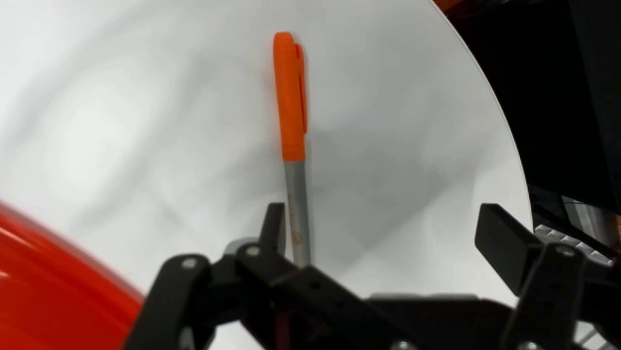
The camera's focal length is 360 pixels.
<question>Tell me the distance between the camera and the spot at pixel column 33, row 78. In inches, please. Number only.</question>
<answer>6.1</answer>
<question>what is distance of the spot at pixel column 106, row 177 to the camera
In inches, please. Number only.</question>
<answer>6.9</answer>
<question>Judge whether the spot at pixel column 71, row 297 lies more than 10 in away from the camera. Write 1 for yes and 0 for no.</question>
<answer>0</answer>
